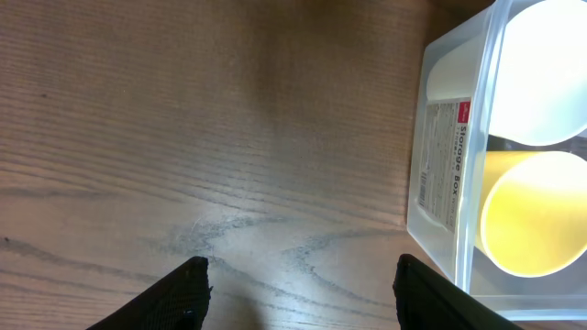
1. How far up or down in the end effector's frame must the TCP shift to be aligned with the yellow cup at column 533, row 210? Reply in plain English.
In the gripper frame, the vertical correction needed to align with the yellow cup at column 533, row 210 is 44 millimetres down.
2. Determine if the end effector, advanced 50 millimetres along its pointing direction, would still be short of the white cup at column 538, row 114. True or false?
true
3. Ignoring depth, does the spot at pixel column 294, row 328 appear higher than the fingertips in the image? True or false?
False.
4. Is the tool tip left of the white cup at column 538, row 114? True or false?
true
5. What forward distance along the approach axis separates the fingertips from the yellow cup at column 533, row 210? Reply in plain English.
The approach-axis offset between the TCP and the yellow cup at column 533, row 210 is 98 millimetres.
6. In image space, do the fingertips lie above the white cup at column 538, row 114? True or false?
False.
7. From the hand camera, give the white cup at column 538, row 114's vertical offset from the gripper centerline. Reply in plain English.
The gripper's vertical error to the white cup at column 538, row 114, expressed in its own frame, is 23 millimetres up.
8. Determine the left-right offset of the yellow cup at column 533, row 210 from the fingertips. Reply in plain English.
For the fingers to line up with the yellow cup at column 533, row 210, the hand should shift 163 millimetres to the right.
